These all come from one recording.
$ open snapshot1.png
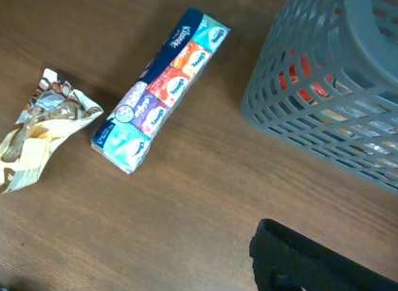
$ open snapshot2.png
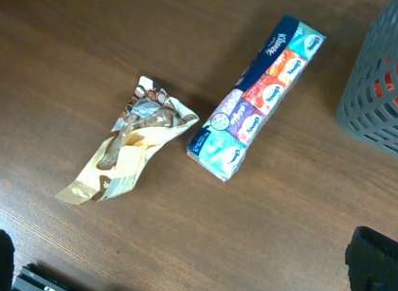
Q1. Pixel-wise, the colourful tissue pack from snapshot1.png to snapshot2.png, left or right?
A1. right

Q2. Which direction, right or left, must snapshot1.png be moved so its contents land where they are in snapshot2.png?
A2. right

